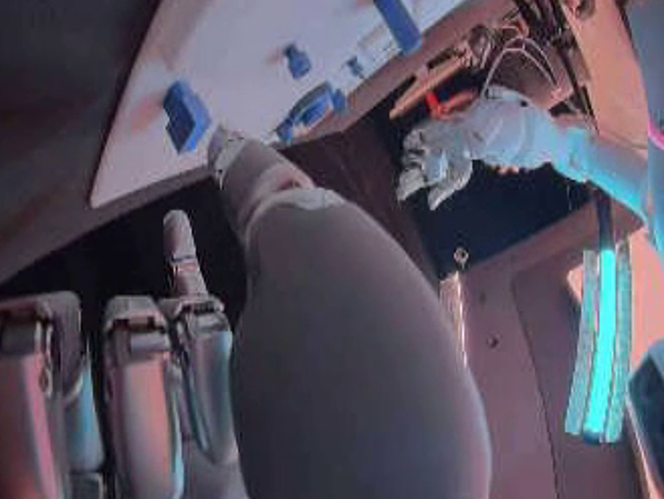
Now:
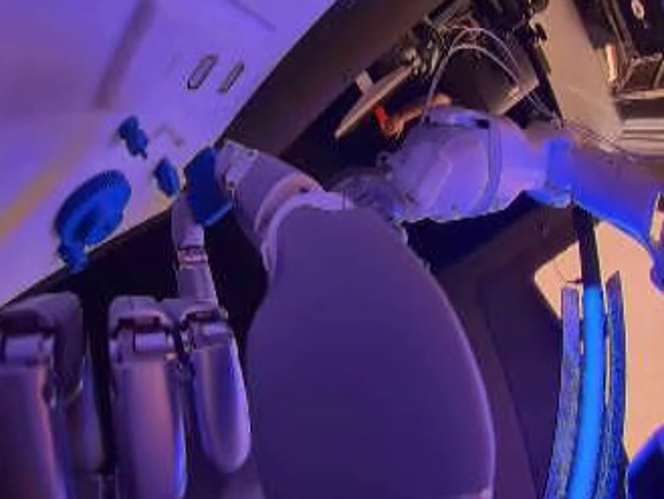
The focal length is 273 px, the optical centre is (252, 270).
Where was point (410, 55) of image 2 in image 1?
[463, 47]
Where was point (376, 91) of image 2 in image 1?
[430, 78]
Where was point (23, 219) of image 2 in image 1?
[298, 88]
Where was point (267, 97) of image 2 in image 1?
[388, 67]
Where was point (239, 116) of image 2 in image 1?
[373, 75]
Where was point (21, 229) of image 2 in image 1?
[291, 94]
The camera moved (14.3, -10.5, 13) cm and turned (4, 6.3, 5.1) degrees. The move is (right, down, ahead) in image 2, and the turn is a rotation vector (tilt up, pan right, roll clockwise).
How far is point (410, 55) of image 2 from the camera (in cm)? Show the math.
In image 1: (463, 47)
Lens distortion: too large to triangulate
Depth by eye ≈ 115.0 cm
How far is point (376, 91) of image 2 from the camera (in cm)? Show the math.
In image 1: (430, 78)
Lens distortion: too large to triangulate
Depth by eye ≈ 129.9 cm
